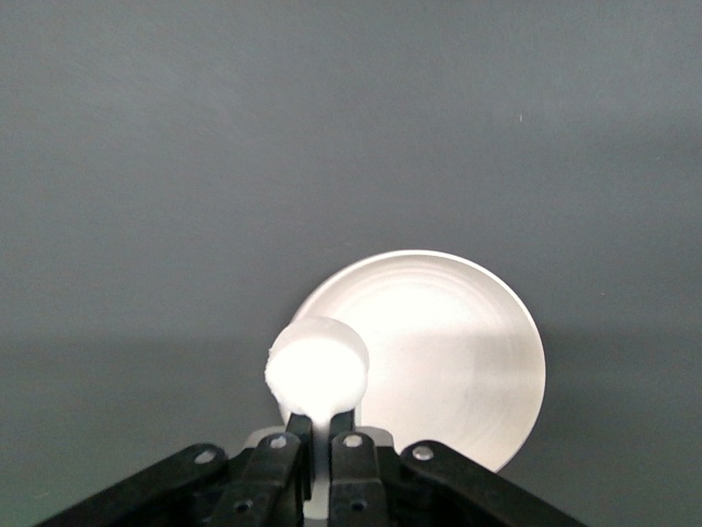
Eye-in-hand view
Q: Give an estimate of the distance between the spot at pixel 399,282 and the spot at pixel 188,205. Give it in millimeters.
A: about 170 mm
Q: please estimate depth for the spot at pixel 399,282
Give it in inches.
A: about 12.7 in
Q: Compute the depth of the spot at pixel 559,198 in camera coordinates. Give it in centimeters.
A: about 31.9 cm
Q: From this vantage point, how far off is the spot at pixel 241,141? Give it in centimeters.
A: about 31.2 cm
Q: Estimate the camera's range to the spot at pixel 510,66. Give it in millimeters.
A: about 304 mm
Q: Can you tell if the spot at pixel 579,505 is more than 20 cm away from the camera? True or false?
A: true
